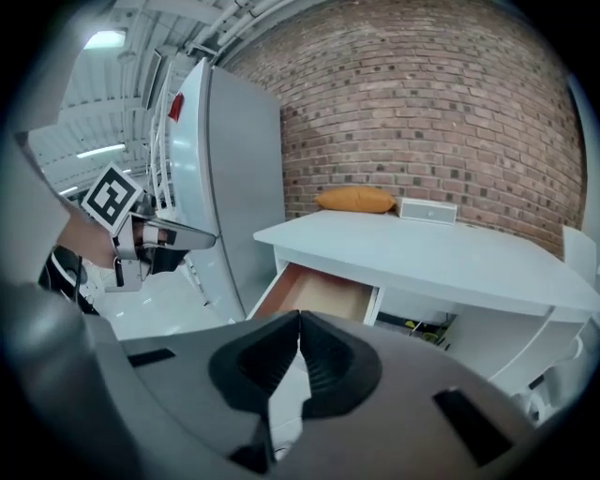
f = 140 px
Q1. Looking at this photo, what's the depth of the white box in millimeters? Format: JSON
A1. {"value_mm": 468}

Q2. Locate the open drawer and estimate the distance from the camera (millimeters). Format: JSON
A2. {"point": [320, 293], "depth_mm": 477}

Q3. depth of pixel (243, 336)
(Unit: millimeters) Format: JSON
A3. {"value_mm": 63}

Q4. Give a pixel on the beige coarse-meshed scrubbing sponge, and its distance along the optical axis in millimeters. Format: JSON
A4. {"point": null, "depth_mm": null}

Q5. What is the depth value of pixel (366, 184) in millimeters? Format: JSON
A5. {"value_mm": 722}

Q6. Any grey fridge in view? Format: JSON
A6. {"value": true}

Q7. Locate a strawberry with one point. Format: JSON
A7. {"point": null}

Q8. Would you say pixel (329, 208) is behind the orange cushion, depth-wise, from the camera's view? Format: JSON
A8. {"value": true}

